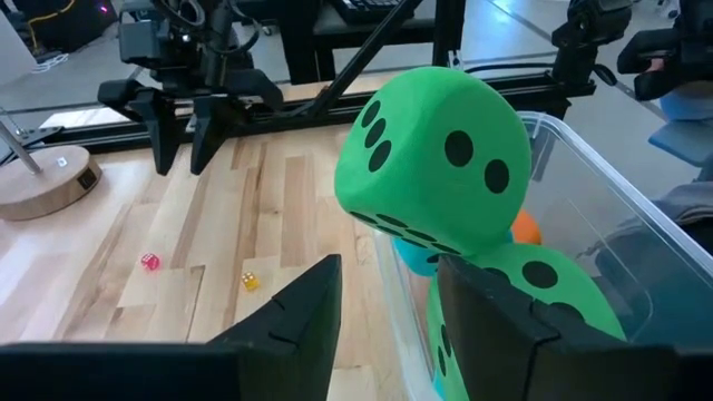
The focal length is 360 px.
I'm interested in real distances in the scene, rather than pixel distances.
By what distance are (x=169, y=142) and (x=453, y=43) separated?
43.8cm

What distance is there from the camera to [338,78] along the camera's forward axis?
0.584 m

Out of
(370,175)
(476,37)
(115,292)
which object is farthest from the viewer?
(476,37)

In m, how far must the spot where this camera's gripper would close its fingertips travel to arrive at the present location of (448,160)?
0.072

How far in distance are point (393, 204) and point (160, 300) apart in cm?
33.7

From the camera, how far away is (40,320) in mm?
378

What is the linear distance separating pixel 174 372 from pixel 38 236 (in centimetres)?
59.7

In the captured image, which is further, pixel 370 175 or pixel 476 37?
pixel 476 37

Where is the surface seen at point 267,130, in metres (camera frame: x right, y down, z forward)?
(-0.159, -0.127, 0.626)

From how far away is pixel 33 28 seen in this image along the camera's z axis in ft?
10.759

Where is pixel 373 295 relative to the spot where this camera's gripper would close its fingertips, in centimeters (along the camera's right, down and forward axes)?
(0.5, 7.6, 26.5)

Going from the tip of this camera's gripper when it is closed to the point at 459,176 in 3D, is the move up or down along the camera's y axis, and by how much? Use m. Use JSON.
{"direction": "up", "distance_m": 0.032}

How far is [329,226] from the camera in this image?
0.452 m

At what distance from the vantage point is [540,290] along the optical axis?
17.9cm

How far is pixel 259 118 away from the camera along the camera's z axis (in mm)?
625

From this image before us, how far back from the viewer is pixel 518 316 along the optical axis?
0.067m

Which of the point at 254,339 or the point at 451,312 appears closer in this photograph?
the point at 254,339

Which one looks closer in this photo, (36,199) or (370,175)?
(370,175)

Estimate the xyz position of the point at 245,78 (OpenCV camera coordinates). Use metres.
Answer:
(-0.111, -0.122, 0.349)

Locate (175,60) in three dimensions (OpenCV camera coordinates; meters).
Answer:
(-0.173, -0.135, 0.337)

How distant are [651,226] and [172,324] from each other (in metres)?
0.418

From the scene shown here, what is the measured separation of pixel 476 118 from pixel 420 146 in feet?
0.109

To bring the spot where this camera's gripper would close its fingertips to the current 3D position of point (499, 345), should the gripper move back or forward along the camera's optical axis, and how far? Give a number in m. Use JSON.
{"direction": "back", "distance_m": 0.040}

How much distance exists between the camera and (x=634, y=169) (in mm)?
1566

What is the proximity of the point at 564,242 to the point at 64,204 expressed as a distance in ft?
2.088

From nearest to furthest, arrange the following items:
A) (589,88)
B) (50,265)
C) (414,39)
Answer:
(50,265), (589,88), (414,39)

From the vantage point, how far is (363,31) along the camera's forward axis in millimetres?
841
